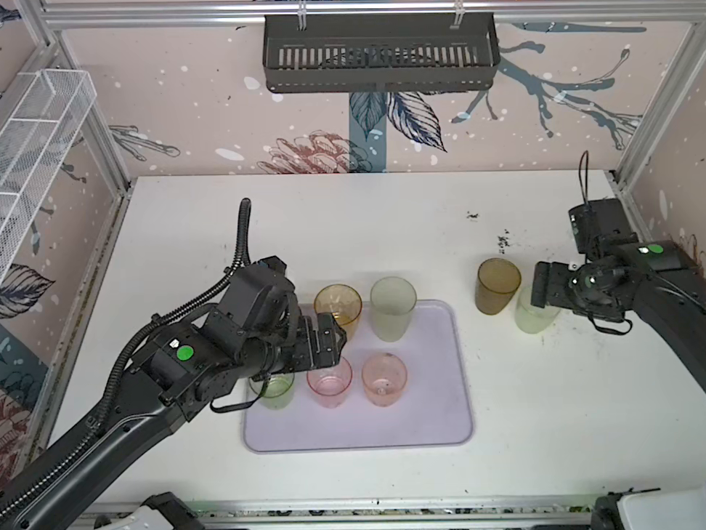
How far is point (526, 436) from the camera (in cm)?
84.7
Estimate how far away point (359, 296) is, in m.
0.918
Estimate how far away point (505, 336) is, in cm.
96.9
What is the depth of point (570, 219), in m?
0.702
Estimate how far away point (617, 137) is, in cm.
119.5
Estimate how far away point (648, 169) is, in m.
1.185
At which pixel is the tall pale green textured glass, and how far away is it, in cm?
(391, 311), 93.5 cm
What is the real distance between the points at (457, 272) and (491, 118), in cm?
35.5
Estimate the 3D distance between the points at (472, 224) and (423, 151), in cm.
20.6
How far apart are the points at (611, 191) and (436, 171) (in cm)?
39.7
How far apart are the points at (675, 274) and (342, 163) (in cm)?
79.1
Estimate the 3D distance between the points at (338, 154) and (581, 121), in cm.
54.1
